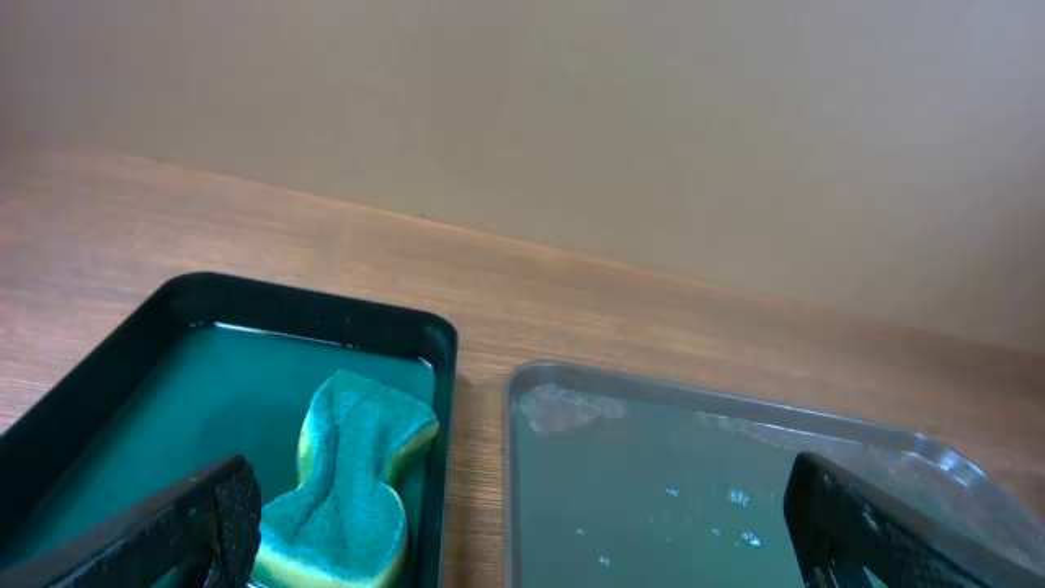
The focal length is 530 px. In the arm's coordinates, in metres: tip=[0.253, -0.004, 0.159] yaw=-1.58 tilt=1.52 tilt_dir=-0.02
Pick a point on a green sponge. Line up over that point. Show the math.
Green sponge: pixel (335, 521)
Where the gripper would land: below the image
Gap right in the image ~ -0.047 m
Gap up in the image ~ 0.087 m
Image right, in the arm's axes = (cos(yaw), sin(yaw)) = (cos(-1.58), sin(-1.58)) = (-0.009, -1.000)
Image up, in the arm's axes = (-sin(yaw), cos(yaw)) = (1.000, -0.009)
Move = gap right * image right + gap up * image up = -0.047 * (-0.009, -1.000) + 0.087 * (1.000, -0.009) = (0.087, 0.046) m
Goal = tip + move = (0.253, -0.004) + (0.087, 0.046) = (0.340, 0.042) m
Distance to move = sqrt(0.087**2 + 0.046**2) = 0.098 m
Lined up before moving (within 0.02 m)? 0.098 >= 0.02, so no
